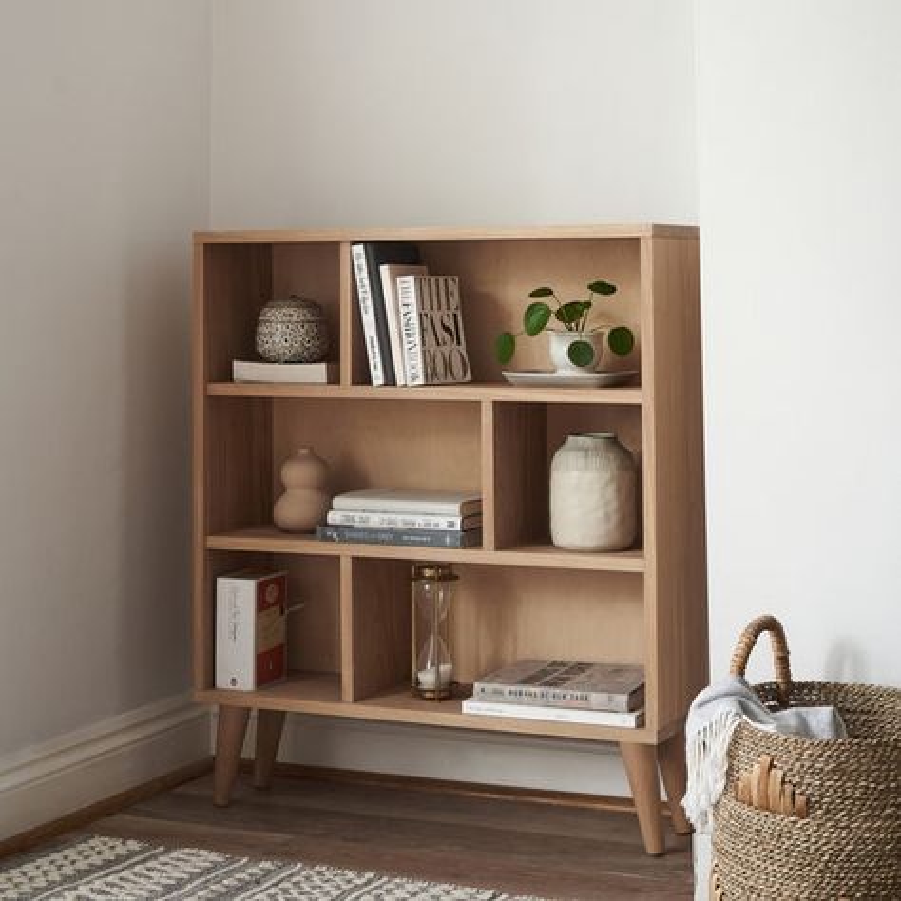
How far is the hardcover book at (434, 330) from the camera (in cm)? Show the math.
Edge pixels: (427, 274), (439, 385)
Real span ≈ 20.4 cm
Span in pixels = √((439 - 427)² + (385 - 274)²) = 112 px
Focal length ≈ 1690 px
Distance from the camera = focal length × real span / span in pixels = 1690 × 20.4 / 112 = 307.8 cm
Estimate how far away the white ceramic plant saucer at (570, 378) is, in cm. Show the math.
Edge pixels: (503, 378), (636, 378)
Real span ≈ 23.6 cm
Span in pixels = 636 - 503 = 133 px
Distance from the camera = focal length × real span / span in pixels = 1690 × 23.6 / 133 = 299.9 cm
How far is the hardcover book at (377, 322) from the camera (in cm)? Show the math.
Edge pixels: (385, 242), (385, 385)
Real span ≈ 26.3 cm
Span in pixels = 385 - 242 = 143 px
Distance from the camera = focal length × real span / span in pixels = 1690 × 26.3 / 143 = 310.8 cm
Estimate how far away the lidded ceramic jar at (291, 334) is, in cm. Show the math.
Edge pixels: (254, 331), (328, 331)
Real span ≈ 14.1 cm
Span in pixels = 328 - 254 = 74 px
Distance from the camera = focal length × real span / span in pixels = 1690 × 14.1 / 74 = 322.0 cm
